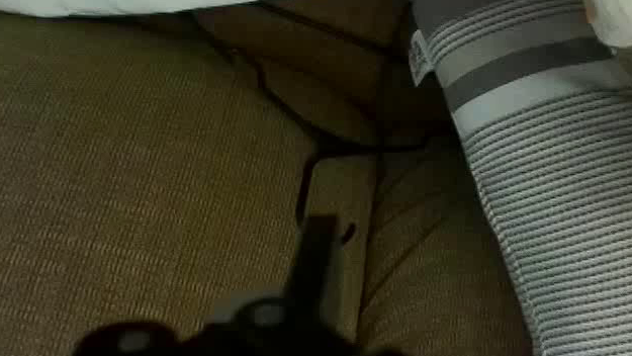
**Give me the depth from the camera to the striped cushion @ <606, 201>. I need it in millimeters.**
About 587 mm.

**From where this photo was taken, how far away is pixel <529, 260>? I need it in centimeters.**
About 62.7 cm.

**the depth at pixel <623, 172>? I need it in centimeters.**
About 58.8 cm.

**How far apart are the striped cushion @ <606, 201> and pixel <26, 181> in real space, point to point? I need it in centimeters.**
About 46.0 cm.

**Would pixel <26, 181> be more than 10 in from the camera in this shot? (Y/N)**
Y.

